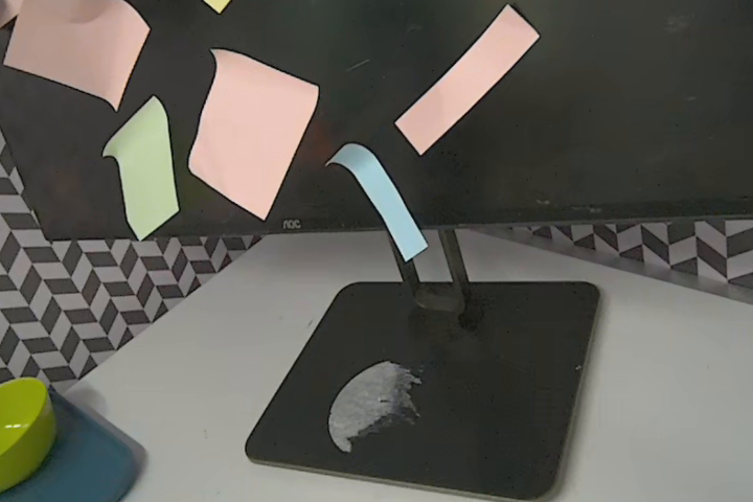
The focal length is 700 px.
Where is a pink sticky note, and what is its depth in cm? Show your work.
Pixel: (249, 124)
Opposite edges: (217, 188), (269, 67)
Apparent size = √((269 - 217)² + (188 - 67)²) = 132 px
Physical size ≈ 7.7 cm
Distance = focal length × physical size / apparent size = 700 × 7.7 / 132 = 40.8 cm
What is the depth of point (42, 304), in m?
0.743
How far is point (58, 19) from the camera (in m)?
0.462
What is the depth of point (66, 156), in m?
0.532
